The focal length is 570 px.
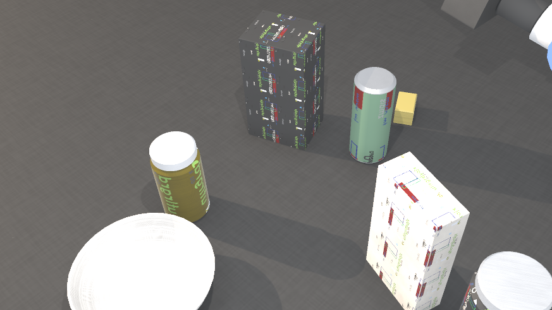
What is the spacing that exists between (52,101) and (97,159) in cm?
16.5

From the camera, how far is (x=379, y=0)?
1087 mm

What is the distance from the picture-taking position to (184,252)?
0.692 m

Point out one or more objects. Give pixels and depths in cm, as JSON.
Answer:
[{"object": "can", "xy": [372, 113], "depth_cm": 72.7}, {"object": "box", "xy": [283, 77], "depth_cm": 73.9}, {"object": "bowl", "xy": [143, 268], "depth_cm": 69.2}]

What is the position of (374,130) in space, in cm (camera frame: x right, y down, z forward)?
(12.8, -3.2, 74.7)

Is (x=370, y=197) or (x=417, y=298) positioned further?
(x=370, y=197)

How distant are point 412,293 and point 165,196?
312 millimetres

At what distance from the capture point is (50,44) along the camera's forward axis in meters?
1.032

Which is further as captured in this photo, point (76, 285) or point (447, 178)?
point (447, 178)

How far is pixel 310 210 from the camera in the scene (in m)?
0.746

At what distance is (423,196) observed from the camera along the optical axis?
53.8 centimetres

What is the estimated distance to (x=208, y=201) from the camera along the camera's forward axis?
744 mm

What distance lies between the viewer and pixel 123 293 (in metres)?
0.669

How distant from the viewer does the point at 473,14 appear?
2.429 feet

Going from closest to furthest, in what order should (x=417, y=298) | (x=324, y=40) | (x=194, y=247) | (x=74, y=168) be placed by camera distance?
(x=417, y=298) < (x=194, y=247) < (x=324, y=40) < (x=74, y=168)

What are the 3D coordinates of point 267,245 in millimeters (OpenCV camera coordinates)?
(-11, 113, 712)

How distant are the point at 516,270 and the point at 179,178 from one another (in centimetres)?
37.5

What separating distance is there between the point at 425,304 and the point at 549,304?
0.162 metres
